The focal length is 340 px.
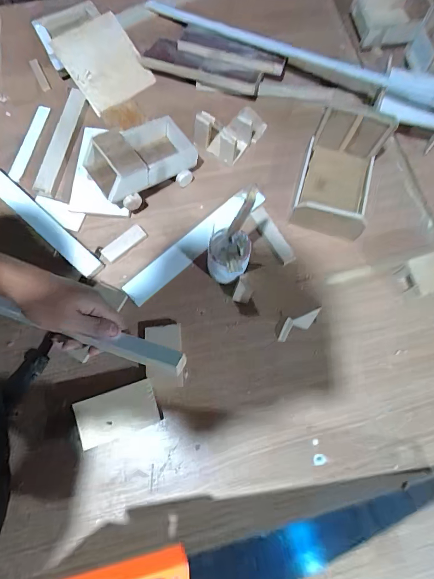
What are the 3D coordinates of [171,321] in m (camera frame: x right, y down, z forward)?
(-0.075, 0.053, 0.553)

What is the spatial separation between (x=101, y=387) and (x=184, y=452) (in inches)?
6.27

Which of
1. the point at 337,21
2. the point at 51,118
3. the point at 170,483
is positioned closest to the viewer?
the point at 170,483

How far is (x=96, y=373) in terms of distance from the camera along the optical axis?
52.6cm

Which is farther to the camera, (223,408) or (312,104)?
(312,104)

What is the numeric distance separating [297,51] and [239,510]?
0.792 m

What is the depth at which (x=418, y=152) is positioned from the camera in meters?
0.655

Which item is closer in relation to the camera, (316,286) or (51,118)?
(316,286)

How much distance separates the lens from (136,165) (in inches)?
20.45

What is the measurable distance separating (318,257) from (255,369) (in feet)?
0.724

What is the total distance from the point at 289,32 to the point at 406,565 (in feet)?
3.341

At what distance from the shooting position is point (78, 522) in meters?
0.467

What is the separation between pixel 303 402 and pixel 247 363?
0.102 m

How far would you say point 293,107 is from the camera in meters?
0.679

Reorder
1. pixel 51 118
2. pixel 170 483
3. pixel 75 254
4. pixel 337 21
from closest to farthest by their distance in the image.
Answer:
1. pixel 170 483
2. pixel 75 254
3. pixel 51 118
4. pixel 337 21

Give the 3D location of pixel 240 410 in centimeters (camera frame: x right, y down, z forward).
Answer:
(3.6, 18.4, 51.1)

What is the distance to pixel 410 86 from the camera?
23.71 inches

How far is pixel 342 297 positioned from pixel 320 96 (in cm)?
42.7

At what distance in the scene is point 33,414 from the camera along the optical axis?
0.495 meters

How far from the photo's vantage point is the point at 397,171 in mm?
651

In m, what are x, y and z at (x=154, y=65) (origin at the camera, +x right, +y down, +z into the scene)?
(-0.121, -0.437, 0.659)

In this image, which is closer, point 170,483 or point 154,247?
point 170,483

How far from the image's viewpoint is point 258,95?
2.259 feet
